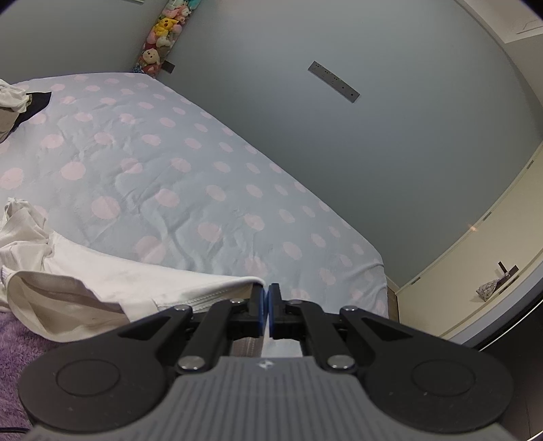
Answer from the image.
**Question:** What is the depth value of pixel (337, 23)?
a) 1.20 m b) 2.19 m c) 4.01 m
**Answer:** a

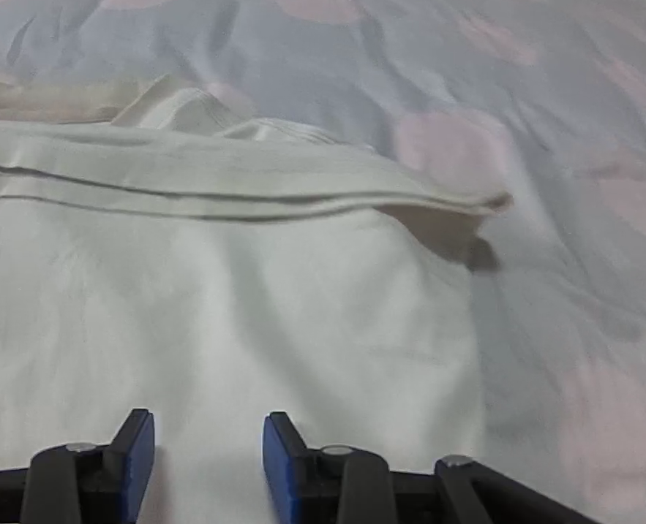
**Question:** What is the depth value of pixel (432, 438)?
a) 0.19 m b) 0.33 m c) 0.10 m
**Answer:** a

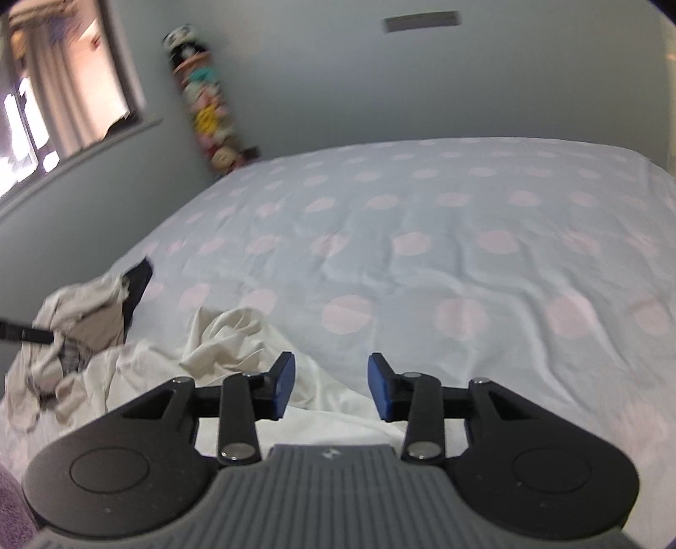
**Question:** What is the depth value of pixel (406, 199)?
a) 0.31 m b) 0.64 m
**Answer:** b

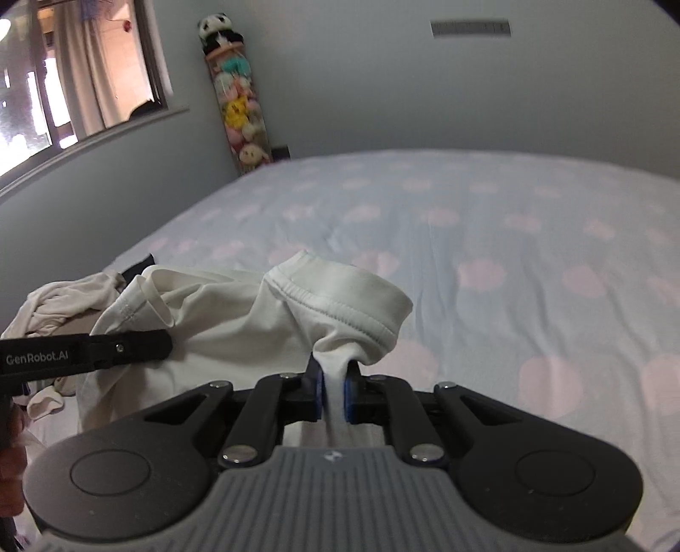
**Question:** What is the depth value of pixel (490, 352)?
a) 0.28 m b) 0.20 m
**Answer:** a

